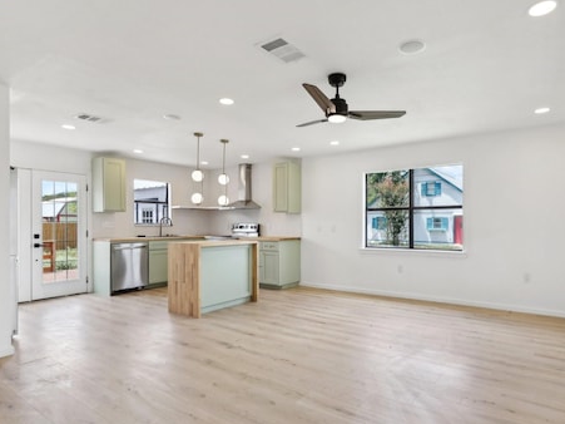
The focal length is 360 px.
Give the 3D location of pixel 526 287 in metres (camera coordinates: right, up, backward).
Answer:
(3.35, -1.04, -4.62)

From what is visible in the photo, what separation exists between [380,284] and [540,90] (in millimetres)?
3706

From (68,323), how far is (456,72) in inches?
200

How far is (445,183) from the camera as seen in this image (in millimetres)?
5592

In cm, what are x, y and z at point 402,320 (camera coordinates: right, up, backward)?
(152, -136, -435)

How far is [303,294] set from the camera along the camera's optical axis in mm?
6227

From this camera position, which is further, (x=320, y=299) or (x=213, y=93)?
(x=320, y=299)

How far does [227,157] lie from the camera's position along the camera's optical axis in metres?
7.29

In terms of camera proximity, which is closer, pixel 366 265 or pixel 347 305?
pixel 347 305

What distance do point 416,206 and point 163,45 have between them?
454 cm

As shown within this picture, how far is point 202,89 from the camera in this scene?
3.63m

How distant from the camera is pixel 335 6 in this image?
7.21ft

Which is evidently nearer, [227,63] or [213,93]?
[227,63]

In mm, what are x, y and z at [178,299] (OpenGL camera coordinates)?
(-1388, -1192, -5028)

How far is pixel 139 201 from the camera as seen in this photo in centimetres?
767

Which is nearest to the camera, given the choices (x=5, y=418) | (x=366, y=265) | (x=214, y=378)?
(x=5, y=418)

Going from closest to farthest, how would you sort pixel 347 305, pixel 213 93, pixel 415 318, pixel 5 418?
1. pixel 5 418
2. pixel 213 93
3. pixel 415 318
4. pixel 347 305

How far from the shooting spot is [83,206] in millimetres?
6733

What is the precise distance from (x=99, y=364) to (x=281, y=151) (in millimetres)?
4383

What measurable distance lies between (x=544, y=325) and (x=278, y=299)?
367 cm

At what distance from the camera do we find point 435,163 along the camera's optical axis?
18.0 ft

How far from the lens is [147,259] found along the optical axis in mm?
7007

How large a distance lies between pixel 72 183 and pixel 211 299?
11.4 feet
